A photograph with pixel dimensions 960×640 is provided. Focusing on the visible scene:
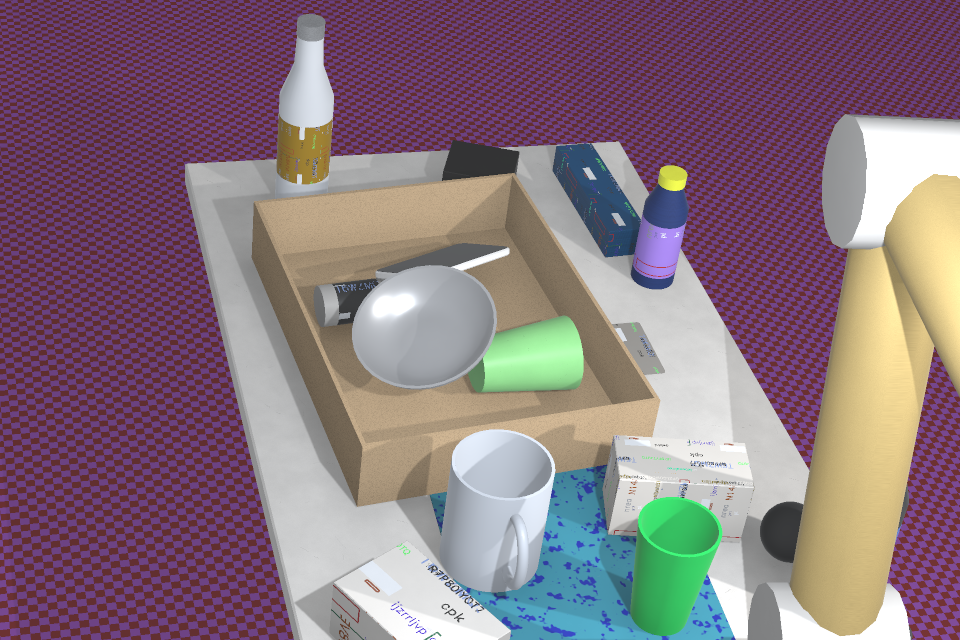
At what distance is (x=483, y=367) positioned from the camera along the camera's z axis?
1.772 meters

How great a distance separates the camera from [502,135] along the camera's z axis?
11.088 ft

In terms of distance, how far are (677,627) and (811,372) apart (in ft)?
4.544

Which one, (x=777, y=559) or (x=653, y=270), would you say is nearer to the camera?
(x=777, y=559)

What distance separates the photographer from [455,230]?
2035 millimetres

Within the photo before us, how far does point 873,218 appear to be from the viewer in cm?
124.2

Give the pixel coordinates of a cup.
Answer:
(532, 359)

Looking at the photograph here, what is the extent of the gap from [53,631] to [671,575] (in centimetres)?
107.2

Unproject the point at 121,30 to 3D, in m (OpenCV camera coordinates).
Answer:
(-0.705, -0.569, 3.533)

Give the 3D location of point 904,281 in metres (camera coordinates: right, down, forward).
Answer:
(0.291, -0.026, 1.232)

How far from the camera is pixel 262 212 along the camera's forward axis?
1.905m

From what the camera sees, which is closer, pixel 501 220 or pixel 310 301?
pixel 310 301

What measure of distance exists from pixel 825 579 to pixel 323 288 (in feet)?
2.239

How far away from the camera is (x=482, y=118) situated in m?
3.420

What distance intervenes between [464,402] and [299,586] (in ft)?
0.988

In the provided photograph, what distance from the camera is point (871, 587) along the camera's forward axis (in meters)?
1.382

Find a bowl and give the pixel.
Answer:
(424, 327)

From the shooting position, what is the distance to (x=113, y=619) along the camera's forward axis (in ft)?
7.673

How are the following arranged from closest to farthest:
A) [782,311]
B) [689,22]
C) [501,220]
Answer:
1. [501,220]
2. [782,311]
3. [689,22]
